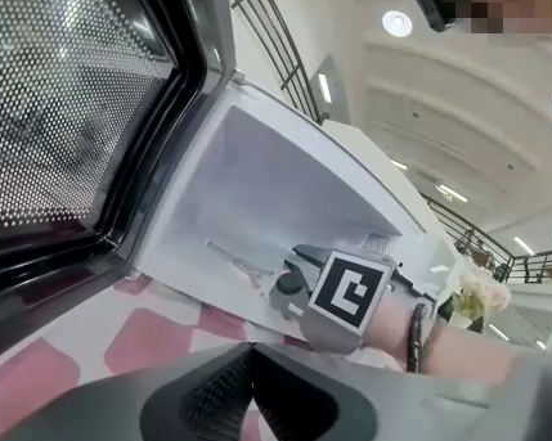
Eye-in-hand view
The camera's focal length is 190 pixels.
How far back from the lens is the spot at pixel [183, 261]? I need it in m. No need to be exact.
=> 0.20
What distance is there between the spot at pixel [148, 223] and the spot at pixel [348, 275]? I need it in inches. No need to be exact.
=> 7
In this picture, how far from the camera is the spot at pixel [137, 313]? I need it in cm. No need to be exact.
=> 14
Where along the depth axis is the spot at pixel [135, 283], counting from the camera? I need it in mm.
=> 171
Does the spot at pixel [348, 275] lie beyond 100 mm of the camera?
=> Yes
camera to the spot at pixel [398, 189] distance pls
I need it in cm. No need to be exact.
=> 232
